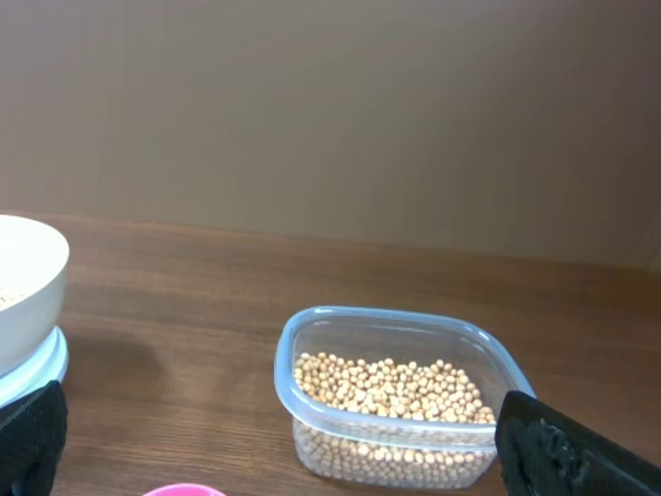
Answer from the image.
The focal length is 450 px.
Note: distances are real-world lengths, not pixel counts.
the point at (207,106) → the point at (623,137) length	0.53 m
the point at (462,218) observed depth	0.64 m
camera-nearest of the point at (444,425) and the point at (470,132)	the point at (444,425)
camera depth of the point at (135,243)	0.55 m
